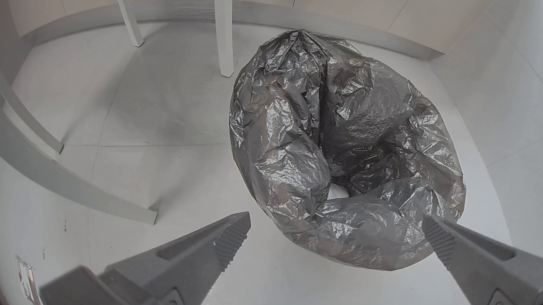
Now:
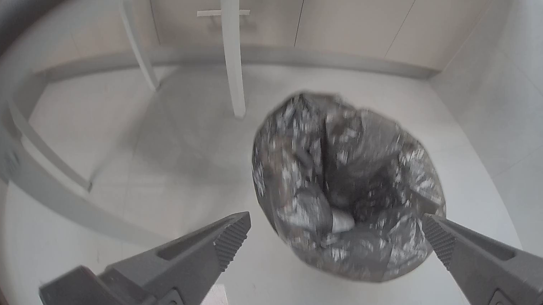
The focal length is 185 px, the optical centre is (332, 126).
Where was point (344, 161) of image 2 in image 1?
[346, 117]
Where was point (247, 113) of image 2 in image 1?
[235, 73]
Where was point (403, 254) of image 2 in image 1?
[419, 234]
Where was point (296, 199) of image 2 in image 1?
[284, 150]
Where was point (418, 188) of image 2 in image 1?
[432, 156]
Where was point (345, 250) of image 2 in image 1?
[350, 224]
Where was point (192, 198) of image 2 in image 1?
[165, 163]
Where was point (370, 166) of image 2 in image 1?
[376, 127]
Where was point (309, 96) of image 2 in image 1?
[309, 34]
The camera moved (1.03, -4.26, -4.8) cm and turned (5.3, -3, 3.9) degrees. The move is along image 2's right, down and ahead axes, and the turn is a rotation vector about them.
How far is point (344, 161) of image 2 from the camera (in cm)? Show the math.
Match in image 1: (346, 117)
Lens distortion: small
Corrected for the turn = (346, 117) rotated by (-5.3, 3, -3.9) degrees = (356, 133)
Parallax in y = 133 - 161 = -28 px
Pixels from centre = 133 - 126 = 7 px
Depth = (focal length · move down - pixels from centre · move ahead) / parallax = (185 · (-4.26) - 7 · (-4.8)) / (-28) = (-788.1 - (-33.6)) / (-28) = -754.5 / (-28) = 26.9 cm
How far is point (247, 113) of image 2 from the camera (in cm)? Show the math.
Match in image 1: (235, 73)
Lens distortion: too large to triangulate
Estimated depth ≈ 52.1 cm
